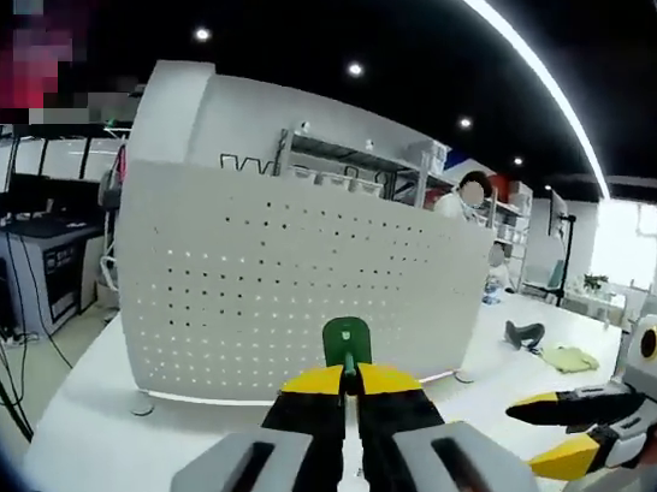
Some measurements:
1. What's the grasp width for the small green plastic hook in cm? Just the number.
2.4
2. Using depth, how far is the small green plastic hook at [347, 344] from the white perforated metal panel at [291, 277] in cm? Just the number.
24.7
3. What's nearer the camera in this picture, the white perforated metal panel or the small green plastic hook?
small green plastic hook
